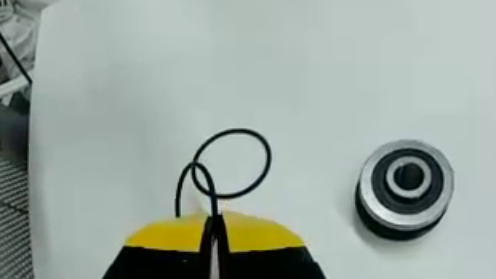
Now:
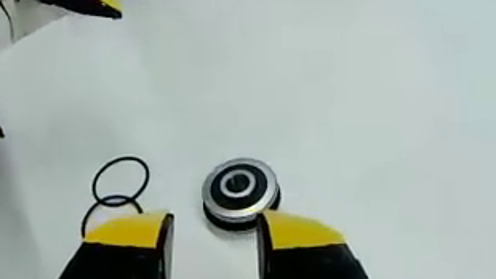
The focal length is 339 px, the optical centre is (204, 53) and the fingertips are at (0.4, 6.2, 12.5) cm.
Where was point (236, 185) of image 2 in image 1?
[405, 178]
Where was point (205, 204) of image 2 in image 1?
[362, 200]
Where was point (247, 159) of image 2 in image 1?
[413, 143]
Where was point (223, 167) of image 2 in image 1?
[387, 151]
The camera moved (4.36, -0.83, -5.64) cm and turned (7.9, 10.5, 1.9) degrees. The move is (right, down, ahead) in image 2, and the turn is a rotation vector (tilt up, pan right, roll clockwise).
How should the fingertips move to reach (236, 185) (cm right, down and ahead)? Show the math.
In image 1: (405, 178)
Lens distortion: too large to triangulate
Estimated depth: about 17.2 cm
Right of the camera: about 1.7 cm
Down from the camera: about 7.0 cm
Offset = (right, down, depth) - fingertips = (1.7, 7.0, 17.2) - (0.4, 6.2, 12.5) = (1.3, 0.8, 4.7) cm
Is that point where the fingertips would close? no
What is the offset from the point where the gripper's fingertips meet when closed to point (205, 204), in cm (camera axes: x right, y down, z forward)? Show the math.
In image 1: (362, 200)
Lens distortion: too large to triangulate
Estimated depth: about 16.9 cm
Right of the camera: about 0.1 cm
Down from the camera: about 8.1 cm
Offset = (right, down, depth) - fingertips = (0.1, 8.1, 16.9) - (0.4, 6.2, 12.5) = (-0.3, 1.9, 4.4) cm
Is that point where the fingertips would close? no
